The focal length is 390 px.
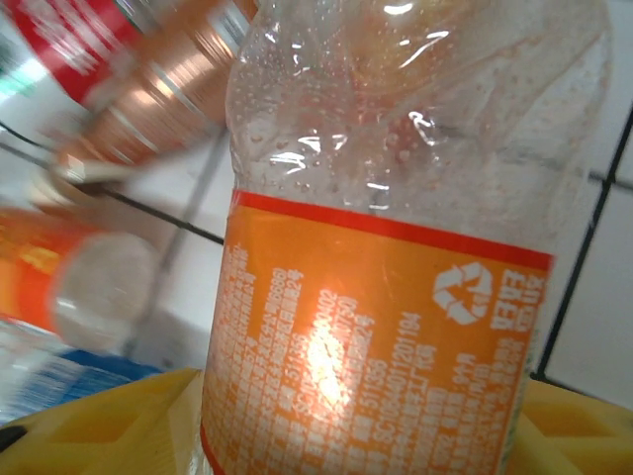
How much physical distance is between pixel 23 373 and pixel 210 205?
11.7cm

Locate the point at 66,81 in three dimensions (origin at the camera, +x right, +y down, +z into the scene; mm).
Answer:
(-130, -83, 202)

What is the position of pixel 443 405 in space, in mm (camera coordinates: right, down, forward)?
(16, 21, 49)

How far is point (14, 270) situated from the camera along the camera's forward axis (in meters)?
0.169

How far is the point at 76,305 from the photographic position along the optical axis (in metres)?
0.169

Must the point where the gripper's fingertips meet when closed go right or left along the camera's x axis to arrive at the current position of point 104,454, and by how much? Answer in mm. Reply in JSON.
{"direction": "left", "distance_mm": 33}

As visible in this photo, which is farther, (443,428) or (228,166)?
(228,166)

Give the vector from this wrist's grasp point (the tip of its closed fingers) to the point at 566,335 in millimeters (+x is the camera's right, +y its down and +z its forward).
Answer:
(113, 9, 86)

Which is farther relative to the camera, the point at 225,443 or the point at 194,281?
the point at 194,281

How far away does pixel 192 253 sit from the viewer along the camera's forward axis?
22.3 centimetres

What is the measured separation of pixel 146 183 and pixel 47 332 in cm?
10.2

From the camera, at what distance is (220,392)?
0.210ft

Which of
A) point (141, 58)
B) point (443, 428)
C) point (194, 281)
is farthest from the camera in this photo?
point (194, 281)

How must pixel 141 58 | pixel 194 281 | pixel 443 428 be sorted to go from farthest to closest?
pixel 194 281 → pixel 141 58 → pixel 443 428

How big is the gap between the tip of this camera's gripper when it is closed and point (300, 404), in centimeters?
4.1

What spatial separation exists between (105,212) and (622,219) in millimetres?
280

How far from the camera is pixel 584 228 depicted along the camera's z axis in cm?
18.6

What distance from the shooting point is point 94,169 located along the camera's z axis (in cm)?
20.5

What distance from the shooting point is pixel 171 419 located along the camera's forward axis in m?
0.073

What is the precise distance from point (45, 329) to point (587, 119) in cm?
27.1

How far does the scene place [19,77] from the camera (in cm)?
19.6

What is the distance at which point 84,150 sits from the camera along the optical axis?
19.9 centimetres

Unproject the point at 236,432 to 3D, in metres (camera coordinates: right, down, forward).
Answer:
(-0.012, 0.030, 0.061)

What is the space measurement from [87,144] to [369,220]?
19.9 cm

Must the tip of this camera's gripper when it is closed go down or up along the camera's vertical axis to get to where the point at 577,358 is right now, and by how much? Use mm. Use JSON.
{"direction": "down", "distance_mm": 19}

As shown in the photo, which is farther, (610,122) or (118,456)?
(610,122)

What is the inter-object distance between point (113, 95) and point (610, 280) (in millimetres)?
252
